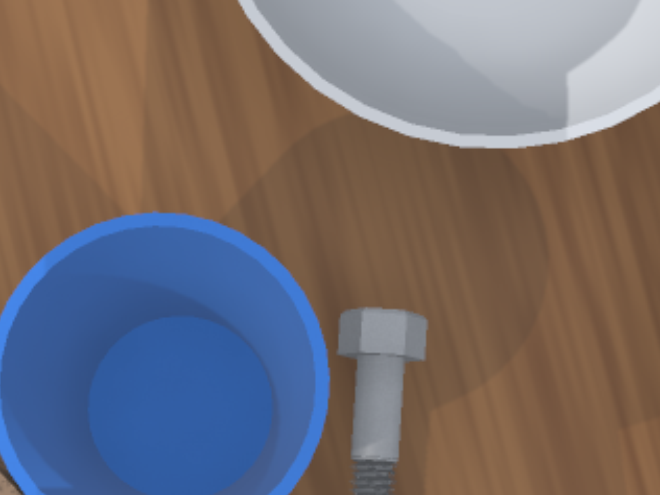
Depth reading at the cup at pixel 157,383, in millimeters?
533 millimetres.
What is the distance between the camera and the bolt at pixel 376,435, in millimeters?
520 millimetres.
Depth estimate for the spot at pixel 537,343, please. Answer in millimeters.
539 millimetres.
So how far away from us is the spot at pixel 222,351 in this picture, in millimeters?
534 millimetres.
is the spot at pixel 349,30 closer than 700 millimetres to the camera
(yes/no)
Yes.
